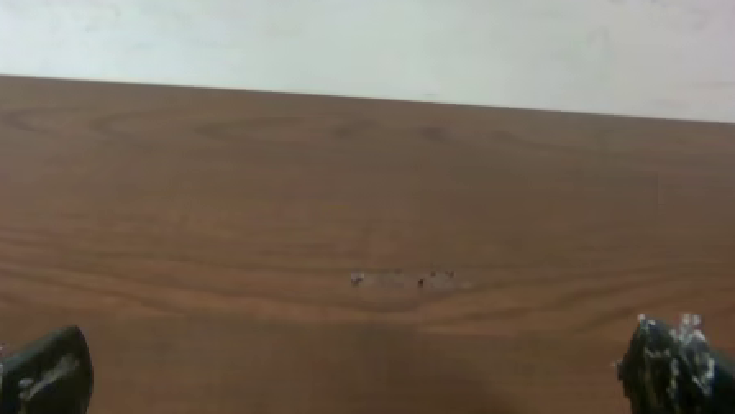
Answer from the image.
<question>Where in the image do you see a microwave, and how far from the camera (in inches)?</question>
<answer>I can't find the microwave in this picture.</answer>
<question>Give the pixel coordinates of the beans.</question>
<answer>No beans in view, so I can't say.</answer>
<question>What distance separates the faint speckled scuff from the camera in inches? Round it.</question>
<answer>14in.</answer>
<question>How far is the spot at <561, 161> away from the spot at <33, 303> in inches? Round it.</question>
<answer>18in.</answer>
